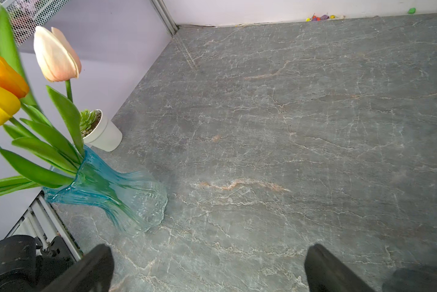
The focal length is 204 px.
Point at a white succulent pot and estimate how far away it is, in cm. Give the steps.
Pixel: (102, 134)
Edge pixels: (94, 128), (118, 146)
Span in the image = √((118 − 94)² + (146 − 128)²) = 30 px
Physical span ≈ 7.9 cm
Distance = focal length × physical span ÷ span in the image = 204 × 7.9 ÷ 30 = 53.7 cm
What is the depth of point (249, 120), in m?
0.438
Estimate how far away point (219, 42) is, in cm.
64.0
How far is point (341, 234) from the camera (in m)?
0.279
